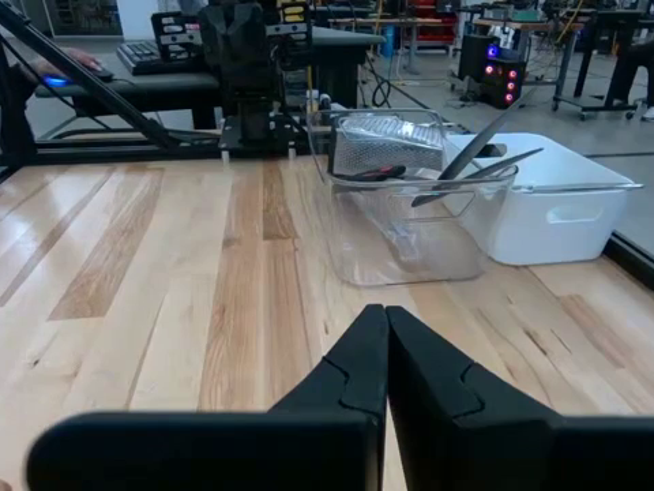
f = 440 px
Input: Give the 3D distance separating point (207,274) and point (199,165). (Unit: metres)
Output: My estimate is 0.327 m.
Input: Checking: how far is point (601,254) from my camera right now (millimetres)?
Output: That's 460 mm.
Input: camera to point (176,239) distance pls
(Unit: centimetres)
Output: Its depth is about 49.3 cm.
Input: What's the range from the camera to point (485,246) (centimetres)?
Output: 41.2 cm, roughly.
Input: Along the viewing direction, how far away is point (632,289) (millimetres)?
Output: It's roughly 405 mm from the lens.
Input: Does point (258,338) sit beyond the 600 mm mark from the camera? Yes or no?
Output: no
